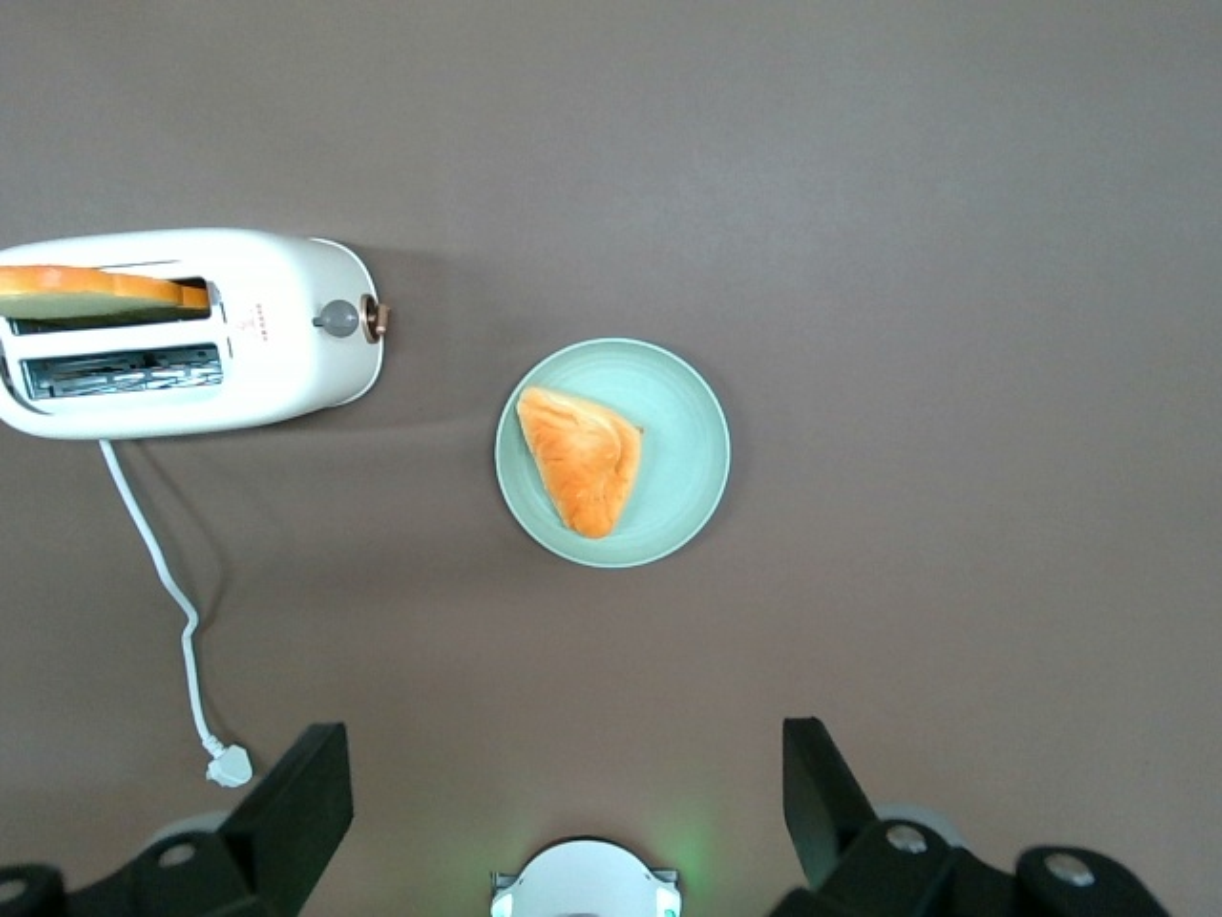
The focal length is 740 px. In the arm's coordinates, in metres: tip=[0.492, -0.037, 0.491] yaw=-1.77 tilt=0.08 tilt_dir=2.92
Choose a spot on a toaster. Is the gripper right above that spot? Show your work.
Toaster: at (182, 335)
Spot straight below the gripper: (611, 406)
Error right in the picture ≈ -0.271 m
Error up in the picture ≈ 0.073 m
Picture right, in the arm's axes = (cos(yaw), sin(yaw)) = (cos(-1.77), sin(-1.77)) = (-0.198, -0.980)
Picture up, in the arm's axes = (-sin(yaw), cos(yaw)) = (0.980, -0.198)
Move = error right · picture right + error up · picture up = -0.271 · (-0.198, -0.980) + 0.073 · (0.980, -0.198) = (0.125, 0.251) m
Target = tip + move = (0.492, -0.037) + (0.125, 0.251) = (0.617, 0.214) m
Length of the move = √(0.125² + 0.251²) = 0.280 m
Lined up (within 0.02 m)? 0.280 ≥ 0.02, so no
